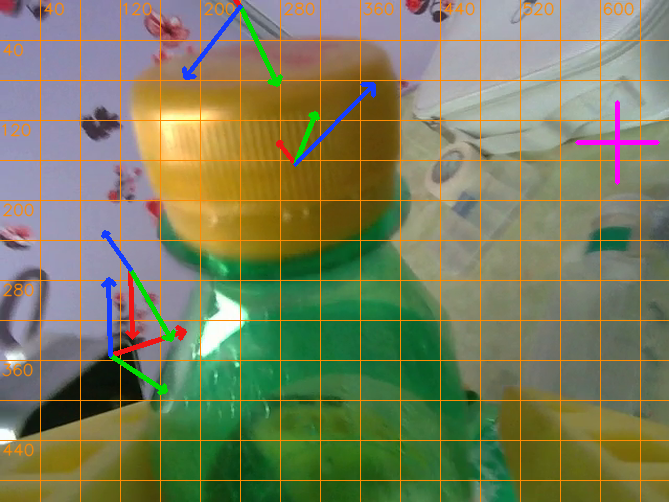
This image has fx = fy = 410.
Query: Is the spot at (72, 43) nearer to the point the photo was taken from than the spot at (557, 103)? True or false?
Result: false
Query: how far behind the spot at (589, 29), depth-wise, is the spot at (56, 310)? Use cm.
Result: roughly 31.9 centimeters
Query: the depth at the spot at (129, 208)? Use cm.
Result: roughly 65.6 centimeters
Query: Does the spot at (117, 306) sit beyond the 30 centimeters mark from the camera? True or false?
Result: true
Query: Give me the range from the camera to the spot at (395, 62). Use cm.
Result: roughly 70.3 centimeters
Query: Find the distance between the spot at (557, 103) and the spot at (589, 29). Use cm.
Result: roughly 5.4 centimeters
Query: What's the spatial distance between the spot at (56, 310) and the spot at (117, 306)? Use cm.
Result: roughly 8.2 centimeters
